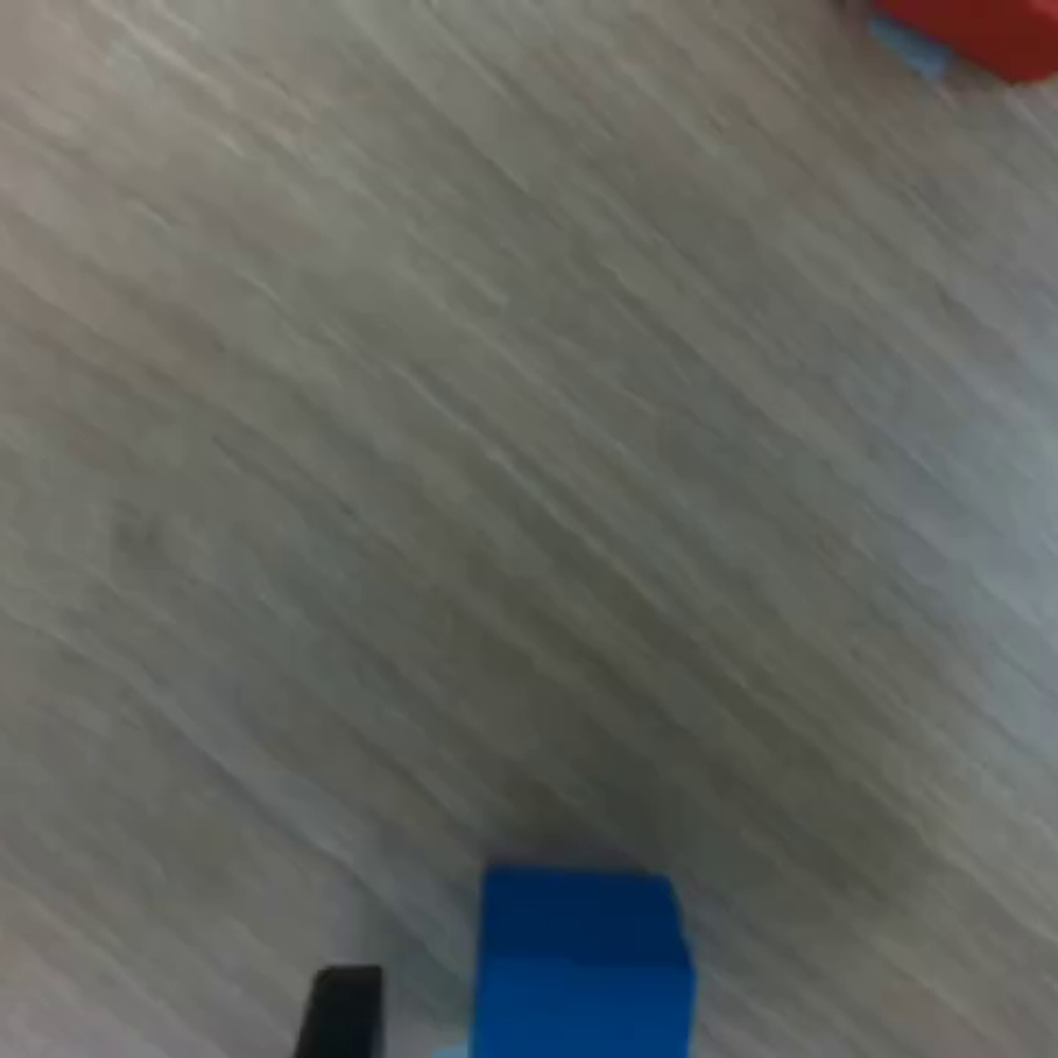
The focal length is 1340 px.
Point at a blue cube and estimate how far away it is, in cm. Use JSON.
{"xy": [585, 957], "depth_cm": 15.7}
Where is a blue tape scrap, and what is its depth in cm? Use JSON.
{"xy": [926, 56], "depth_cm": 16.0}
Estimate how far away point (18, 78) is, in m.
0.162
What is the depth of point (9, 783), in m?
0.180
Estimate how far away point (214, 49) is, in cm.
16.1
